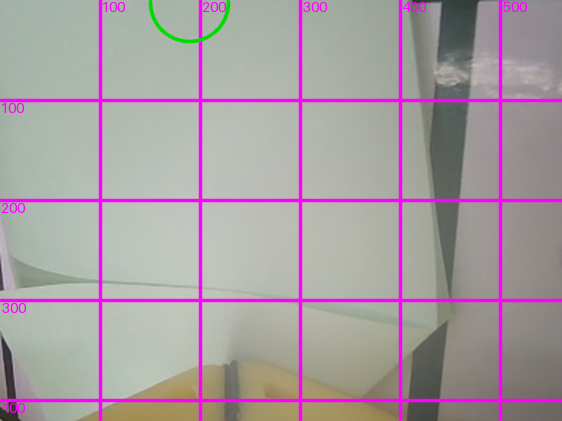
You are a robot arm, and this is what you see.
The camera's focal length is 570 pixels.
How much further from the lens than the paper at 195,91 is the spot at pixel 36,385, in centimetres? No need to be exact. 4
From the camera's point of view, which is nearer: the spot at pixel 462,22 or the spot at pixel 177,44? spot at pixel 462,22
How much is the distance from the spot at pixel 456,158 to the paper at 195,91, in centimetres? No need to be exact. 4
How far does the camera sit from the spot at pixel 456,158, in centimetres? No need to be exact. 7
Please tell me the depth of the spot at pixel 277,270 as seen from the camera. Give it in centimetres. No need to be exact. 9
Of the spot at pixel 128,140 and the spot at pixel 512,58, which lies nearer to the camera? spot at pixel 512,58
